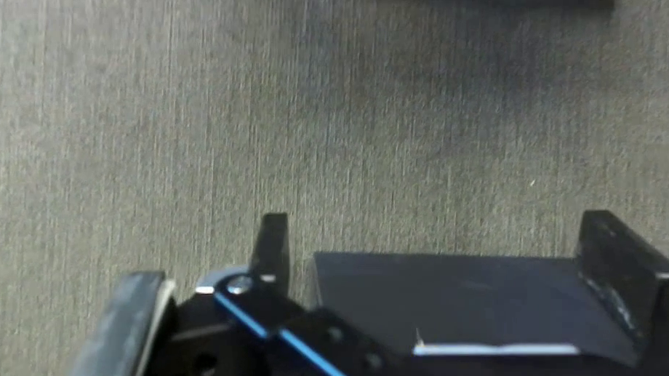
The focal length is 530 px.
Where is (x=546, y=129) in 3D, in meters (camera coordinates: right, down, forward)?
(0.439, -0.122, 1.096)

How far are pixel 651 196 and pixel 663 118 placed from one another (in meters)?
0.164

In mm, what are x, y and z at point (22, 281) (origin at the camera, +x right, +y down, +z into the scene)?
(-616, 184, 1066)

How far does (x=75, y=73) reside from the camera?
3.466ft

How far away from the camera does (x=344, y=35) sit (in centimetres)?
107.4

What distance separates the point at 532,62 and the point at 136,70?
2.633 feet

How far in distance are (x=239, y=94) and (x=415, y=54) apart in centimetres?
36.6

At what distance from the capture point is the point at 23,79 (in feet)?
3.454

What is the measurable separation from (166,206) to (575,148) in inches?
33.32

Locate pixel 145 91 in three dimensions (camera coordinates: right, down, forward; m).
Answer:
(-0.375, -0.193, 1.064)

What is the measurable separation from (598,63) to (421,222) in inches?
19.42

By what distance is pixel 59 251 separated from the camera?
106.8cm

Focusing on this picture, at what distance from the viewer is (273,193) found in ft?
3.554

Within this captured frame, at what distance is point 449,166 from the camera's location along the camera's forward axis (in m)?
1.094

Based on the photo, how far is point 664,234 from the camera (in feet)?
3.647

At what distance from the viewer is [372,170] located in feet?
3.573

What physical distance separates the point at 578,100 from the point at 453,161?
290 mm

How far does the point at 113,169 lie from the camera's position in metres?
1.067
